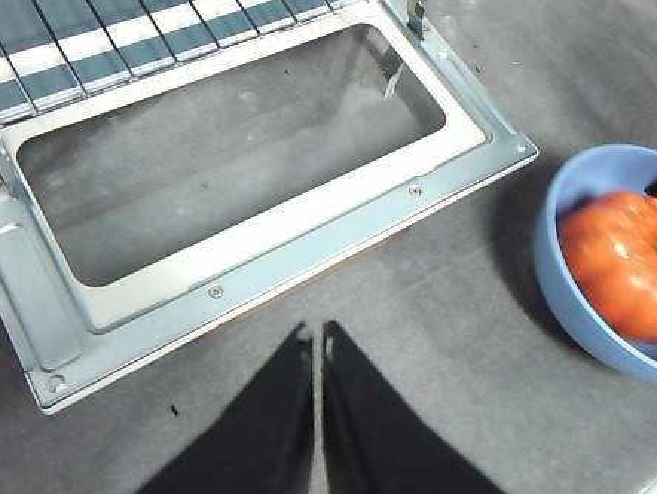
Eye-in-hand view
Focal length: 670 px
Tell me the along-axis distance from the gripper's tips to the wide blue bowl located at 574,197. 27.6 centimetres.
Lateral offset direction of the pumpkin located at 635,261 relative to the TCP: left or right? Right.
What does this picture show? A dark gripper points down at a grey surface, between an open toaster oven door with a glass window and a blue bowl holding a shiny orange-red object that looks like a pumpkin or tomato.
How far ahead of your fingertips is the pumpkin located at 635,261, counting only the way the gripper faces? 21.8 centimetres.
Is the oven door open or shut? It's open.
